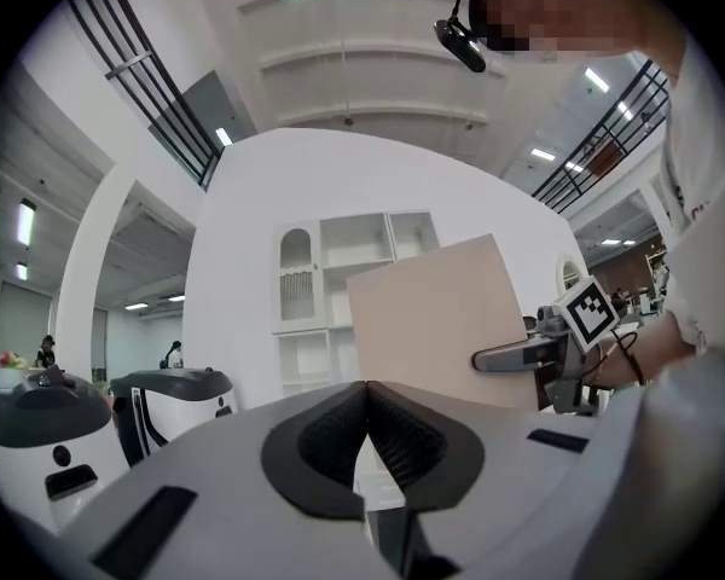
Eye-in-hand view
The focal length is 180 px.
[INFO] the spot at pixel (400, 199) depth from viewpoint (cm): 130
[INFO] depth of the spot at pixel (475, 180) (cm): 138
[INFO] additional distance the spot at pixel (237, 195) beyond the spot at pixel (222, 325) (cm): 28
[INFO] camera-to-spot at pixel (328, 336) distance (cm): 85
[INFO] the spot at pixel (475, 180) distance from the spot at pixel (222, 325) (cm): 240
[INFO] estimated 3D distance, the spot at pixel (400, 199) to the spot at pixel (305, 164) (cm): 93
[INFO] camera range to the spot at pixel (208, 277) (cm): 118
